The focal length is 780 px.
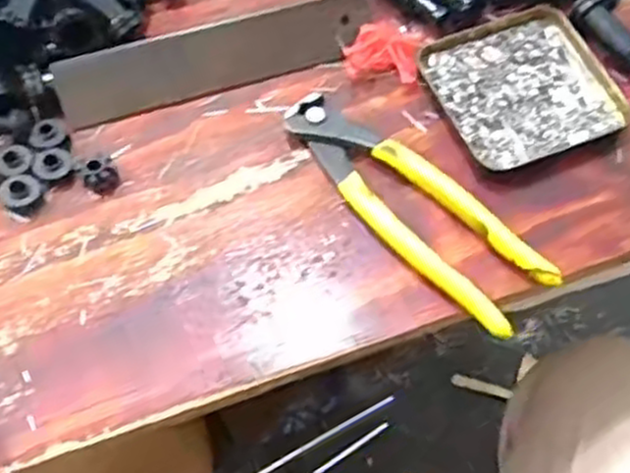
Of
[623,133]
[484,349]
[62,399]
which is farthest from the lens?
[484,349]

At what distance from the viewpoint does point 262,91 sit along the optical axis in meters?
0.45

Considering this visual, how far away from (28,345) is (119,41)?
177mm

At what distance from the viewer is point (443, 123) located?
1.406ft

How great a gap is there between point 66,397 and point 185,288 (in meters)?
0.07

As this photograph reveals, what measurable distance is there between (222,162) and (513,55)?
18.0 cm

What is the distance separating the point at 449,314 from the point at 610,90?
0.17m

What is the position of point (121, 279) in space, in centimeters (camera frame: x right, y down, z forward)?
(-9.4, 2.1, 40.0)

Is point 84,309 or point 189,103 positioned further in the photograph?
point 189,103

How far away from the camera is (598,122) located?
16.70 inches

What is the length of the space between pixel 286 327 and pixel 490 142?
15.0 cm

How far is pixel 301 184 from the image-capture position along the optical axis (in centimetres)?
41.9

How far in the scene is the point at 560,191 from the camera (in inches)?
16.13

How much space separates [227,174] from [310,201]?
49 millimetres

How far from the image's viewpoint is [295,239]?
405 mm

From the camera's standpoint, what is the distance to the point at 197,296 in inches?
15.36

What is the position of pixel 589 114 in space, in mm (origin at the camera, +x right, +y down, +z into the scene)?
(156, -70, 426)

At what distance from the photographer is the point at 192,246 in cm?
40.3

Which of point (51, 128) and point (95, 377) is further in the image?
point (51, 128)

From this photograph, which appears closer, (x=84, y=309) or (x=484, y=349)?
(x=84, y=309)

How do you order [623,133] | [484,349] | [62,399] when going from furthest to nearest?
1. [484,349]
2. [623,133]
3. [62,399]

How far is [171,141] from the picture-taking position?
1.430ft

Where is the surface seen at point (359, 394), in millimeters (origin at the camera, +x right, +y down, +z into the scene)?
(64, 220, 1092)
